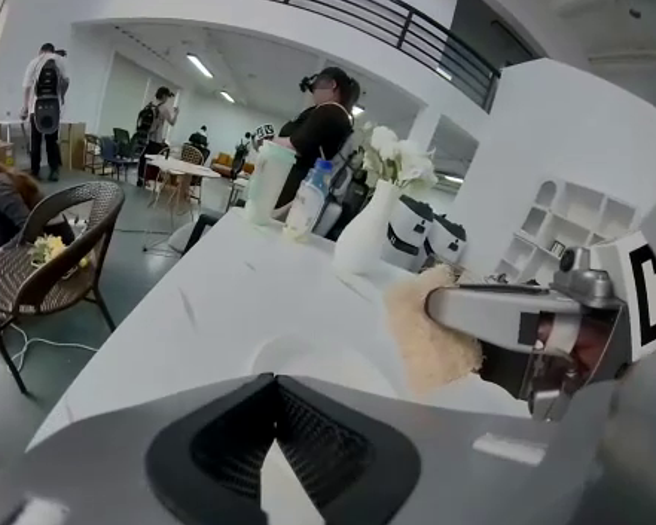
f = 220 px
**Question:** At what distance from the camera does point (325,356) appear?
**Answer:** The camera is 219mm from point (325,356).

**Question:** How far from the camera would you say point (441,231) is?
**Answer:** It's 2418mm away.

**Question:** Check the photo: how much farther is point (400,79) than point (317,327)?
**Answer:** by 2120mm

